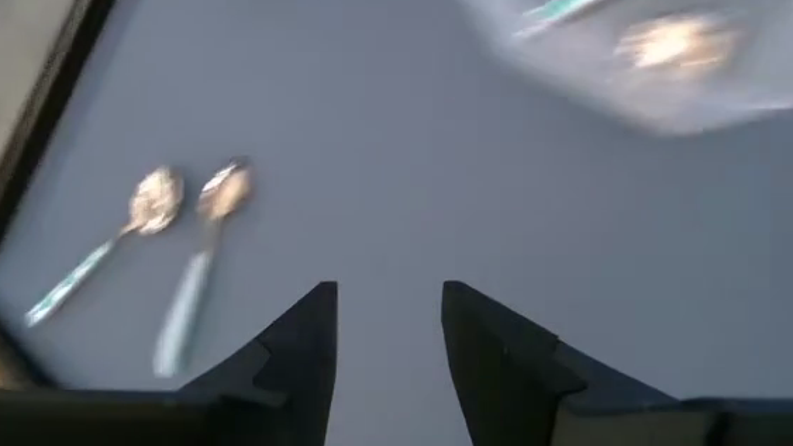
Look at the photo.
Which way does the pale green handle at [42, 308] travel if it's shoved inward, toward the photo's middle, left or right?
right

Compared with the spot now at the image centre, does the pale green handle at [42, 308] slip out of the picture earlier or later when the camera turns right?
earlier

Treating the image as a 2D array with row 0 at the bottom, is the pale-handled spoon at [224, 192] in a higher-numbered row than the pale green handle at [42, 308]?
yes

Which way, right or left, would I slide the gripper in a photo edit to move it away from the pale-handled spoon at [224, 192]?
right

